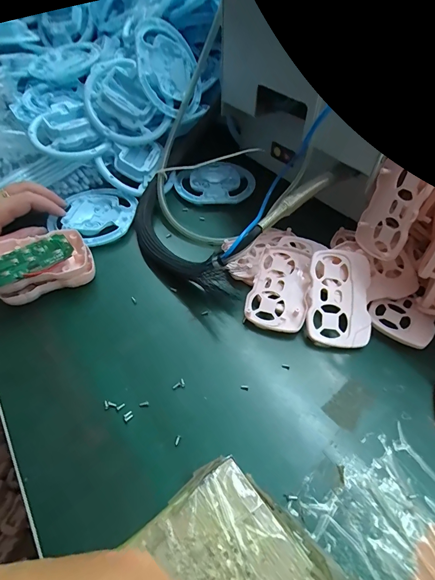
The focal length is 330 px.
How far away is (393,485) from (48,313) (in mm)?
311

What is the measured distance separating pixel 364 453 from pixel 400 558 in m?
0.058

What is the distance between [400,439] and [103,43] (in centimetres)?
64.7

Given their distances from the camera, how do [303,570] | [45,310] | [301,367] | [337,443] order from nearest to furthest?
1. [303,570]
2. [337,443]
3. [301,367]
4. [45,310]

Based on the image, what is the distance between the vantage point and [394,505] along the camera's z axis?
214 millimetres

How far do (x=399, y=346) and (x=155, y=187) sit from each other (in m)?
0.322

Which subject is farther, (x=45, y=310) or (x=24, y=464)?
(x=45, y=310)

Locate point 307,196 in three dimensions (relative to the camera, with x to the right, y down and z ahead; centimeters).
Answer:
(8.5, -8.9, 31.5)

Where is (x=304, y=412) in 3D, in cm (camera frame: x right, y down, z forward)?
(6.7, 9.4, 25.4)

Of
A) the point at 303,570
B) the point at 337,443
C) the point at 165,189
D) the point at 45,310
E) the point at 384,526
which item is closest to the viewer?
the point at 303,570

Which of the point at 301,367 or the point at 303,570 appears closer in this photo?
the point at 303,570

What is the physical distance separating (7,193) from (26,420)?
0.251 m

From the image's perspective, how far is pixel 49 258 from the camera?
1.012 feet

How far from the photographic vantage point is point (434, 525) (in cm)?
20.8

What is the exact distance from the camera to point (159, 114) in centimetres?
42.5

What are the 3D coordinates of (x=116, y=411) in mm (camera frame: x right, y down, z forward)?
(-77, 92, 252)

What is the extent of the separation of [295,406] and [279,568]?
4.04 inches

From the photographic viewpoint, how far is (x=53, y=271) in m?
0.308

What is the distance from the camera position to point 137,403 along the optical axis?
25.7 centimetres

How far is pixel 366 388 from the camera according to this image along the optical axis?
266 mm

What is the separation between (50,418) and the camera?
0.795 ft

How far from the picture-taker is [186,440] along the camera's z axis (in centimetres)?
24.0

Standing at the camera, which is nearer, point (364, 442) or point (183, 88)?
point (364, 442)
